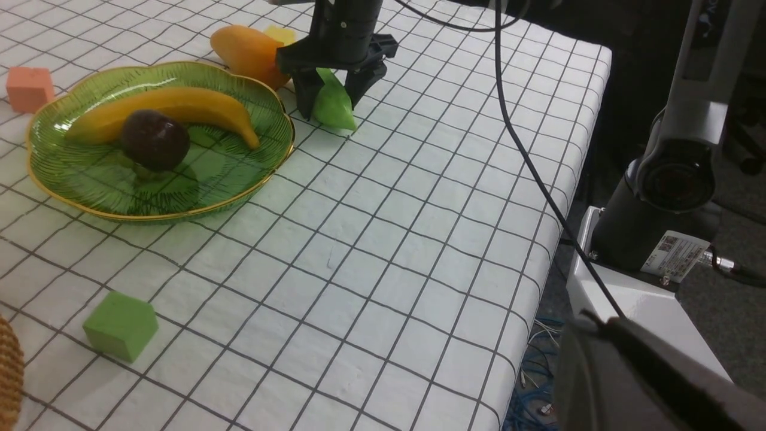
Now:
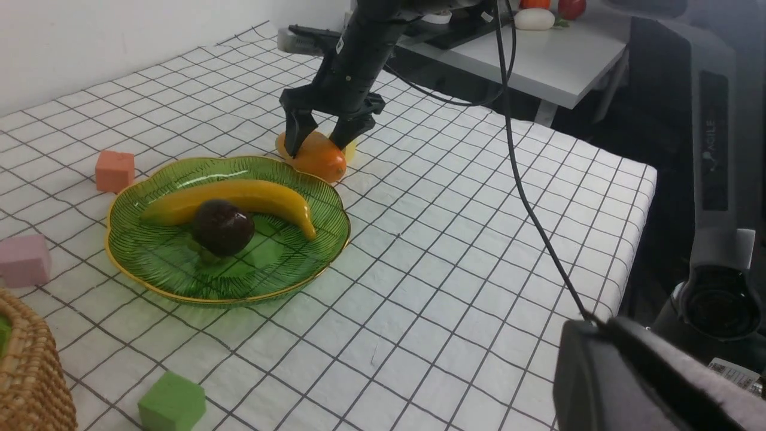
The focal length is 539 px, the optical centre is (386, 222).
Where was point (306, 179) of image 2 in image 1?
[242, 83]
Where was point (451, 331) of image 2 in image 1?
[407, 229]
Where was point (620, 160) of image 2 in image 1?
[574, 43]
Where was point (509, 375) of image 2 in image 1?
[466, 265]
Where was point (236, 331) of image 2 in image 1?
[183, 246]
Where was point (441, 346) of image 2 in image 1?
[398, 244]
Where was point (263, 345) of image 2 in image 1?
[213, 258]
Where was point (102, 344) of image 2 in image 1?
[39, 272]
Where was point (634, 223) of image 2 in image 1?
[588, 106]
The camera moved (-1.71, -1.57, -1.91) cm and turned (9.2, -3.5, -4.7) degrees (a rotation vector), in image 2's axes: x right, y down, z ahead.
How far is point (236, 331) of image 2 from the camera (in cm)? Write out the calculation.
Match in image 1: (183, 246)
Lens distortion: small
Without the rotation = (183, 246) rotated by (-9.2, 3.5, 4.7) degrees = (212, 317)
Shift in x = 212 - 236 = -24 px
Pixels from centre = 212 - 386 = -174 px
Depth = (focal length · move right - pixels from centre · move ahead) / shift = (539 · (-1.71) - (-174) · (-1.91)) / (-24) = (-921.69 - 332.34) / (-24) = -1254.03 / (-24) = 52.3 cm
